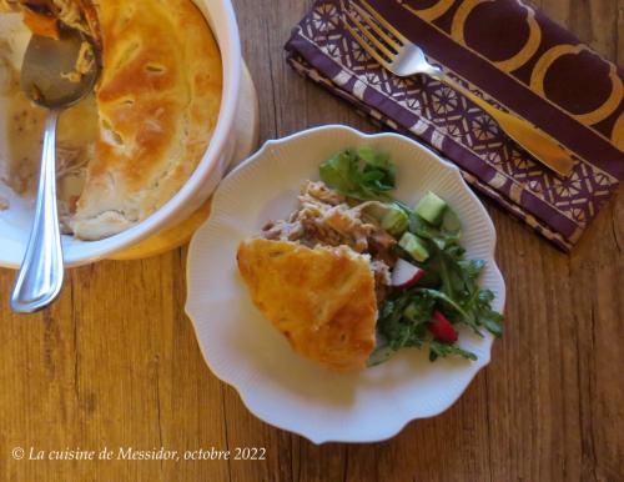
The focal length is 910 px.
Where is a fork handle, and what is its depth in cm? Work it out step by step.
Location: (519, 130)
Endpoints: (433, 70), (572, 167)
Apparent span = sqrt((572 - 433)^2 + (167 - 70)^2) = 169 px
True span ≈ 12.5 cm
Depth = focal length * true span / apparent span = 910 * 12.5 / 169 = 67.3 cm
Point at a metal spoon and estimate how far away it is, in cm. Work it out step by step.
Location: (46, 214)
Endpoints: (36, 309), (61, 31)
Apparent span = sqrt((61 - 36)^2 + (309 - 31)^2) = 279 px
True span ≈ 18.7 cm
Depth = focal length * true span / apparent span = 910 * 18.7 / 279 = 61.0 cm
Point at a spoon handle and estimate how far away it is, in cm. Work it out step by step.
Location: (41, 237)
Endpoints: (34, 310), (54, 110)
Apparent span = sqrt((54 - 34)^2 + (310 - 110)^2) = 201 px
True span ≈ 12.7 cm
Depth = focal length * true span / apparent span = 910 * 12.7 / 201 = 57.5 cm
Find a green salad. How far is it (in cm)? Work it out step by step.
Location: (419, 262)
Endpoints: (360, 150), (464, 357)
Apparent span = sqrt((464 - 360)^2 + (357 - 150)^2) = 232 px
True span ≈ 17.0 cm
Depth = focal length * true span / apparent span = 910 * 17.0 / 232 = 66.7 cm
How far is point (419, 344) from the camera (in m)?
0.66
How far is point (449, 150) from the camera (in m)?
0.69
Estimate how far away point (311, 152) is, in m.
0.69
